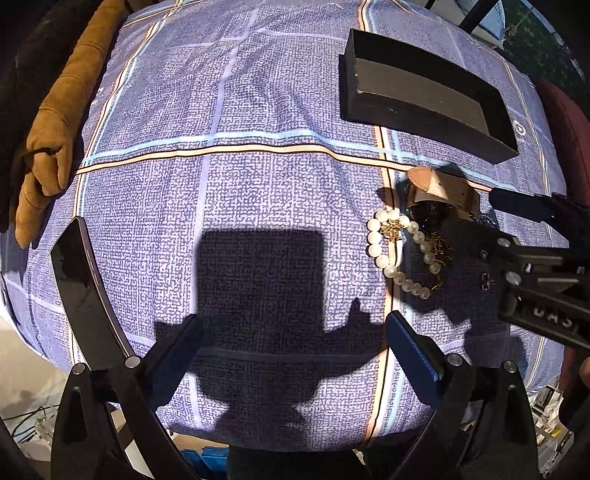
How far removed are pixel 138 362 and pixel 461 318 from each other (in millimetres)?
232

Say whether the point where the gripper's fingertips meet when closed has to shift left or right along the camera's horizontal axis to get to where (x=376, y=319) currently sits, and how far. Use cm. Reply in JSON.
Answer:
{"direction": "right", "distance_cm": 6.2}

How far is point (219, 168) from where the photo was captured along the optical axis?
0.16 meters

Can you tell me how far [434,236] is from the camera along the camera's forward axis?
0.16m

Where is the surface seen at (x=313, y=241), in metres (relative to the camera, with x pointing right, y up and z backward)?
(0.014, 0.005, -0.161)

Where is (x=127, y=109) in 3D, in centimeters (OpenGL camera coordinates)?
(-18.3, 15.1, -16.1)

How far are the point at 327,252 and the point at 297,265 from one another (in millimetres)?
24

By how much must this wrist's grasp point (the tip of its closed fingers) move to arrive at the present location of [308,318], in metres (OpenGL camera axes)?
(0.010, -0.015, -0.025)

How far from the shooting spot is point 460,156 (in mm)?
175

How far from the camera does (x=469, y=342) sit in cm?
15.4

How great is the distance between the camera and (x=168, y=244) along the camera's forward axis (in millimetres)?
155

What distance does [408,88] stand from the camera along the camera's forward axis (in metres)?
0.17

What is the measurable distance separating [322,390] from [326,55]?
313 millimetres

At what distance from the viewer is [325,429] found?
0.14m

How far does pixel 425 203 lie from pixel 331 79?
0.481ft

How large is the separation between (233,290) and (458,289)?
0.19 metres

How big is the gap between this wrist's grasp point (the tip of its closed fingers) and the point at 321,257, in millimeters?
46

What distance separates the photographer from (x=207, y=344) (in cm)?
15.0

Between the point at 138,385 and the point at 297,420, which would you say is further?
the point at 297,420

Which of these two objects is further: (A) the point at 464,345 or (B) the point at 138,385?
(A) the point at 464,345

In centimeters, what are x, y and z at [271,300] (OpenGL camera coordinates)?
(-1.6, -3.7, -15.7)

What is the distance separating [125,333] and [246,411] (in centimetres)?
12.4

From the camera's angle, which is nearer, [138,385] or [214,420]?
[138,385]

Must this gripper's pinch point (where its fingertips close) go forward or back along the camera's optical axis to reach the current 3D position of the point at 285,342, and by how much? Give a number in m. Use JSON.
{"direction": "forward", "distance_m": 0.023}

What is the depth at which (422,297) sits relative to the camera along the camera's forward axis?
15.6 cm
